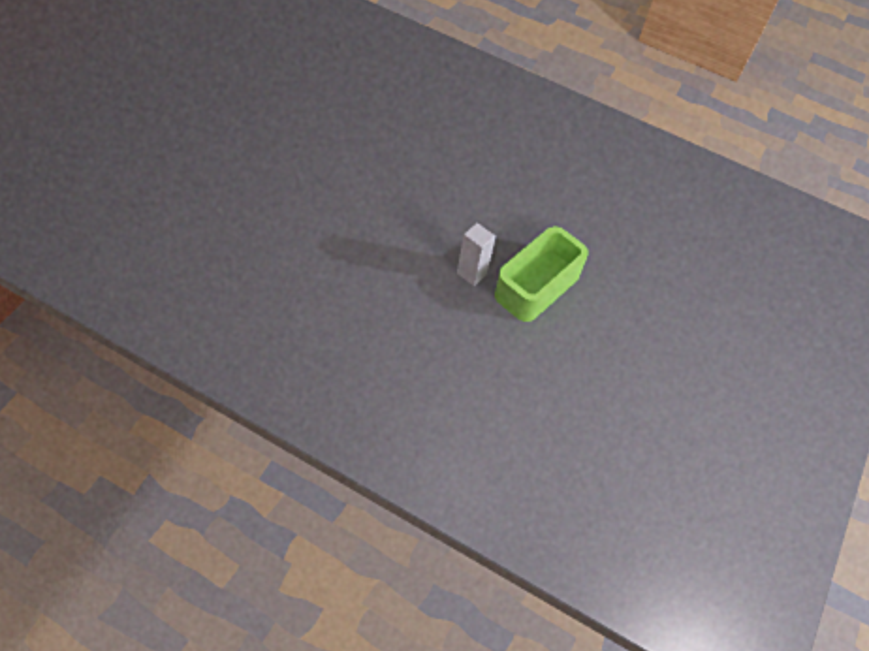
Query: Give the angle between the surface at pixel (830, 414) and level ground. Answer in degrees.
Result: roughly 0 degrees
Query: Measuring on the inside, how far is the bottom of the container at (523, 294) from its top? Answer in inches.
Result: roughly 1.7 in
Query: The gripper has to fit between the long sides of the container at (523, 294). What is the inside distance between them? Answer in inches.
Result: roughly 1.9 in
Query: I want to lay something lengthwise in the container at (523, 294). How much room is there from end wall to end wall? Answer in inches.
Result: roughly 4.1 in
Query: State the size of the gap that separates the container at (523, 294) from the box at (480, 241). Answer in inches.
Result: roughly 1.0 in
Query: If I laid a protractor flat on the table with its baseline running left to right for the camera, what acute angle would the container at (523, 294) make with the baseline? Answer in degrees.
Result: roughly 46 degrees
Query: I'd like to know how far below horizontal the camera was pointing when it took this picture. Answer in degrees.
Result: roughly 58 degrees
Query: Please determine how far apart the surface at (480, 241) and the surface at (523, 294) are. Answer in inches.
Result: roughly 3.4 in
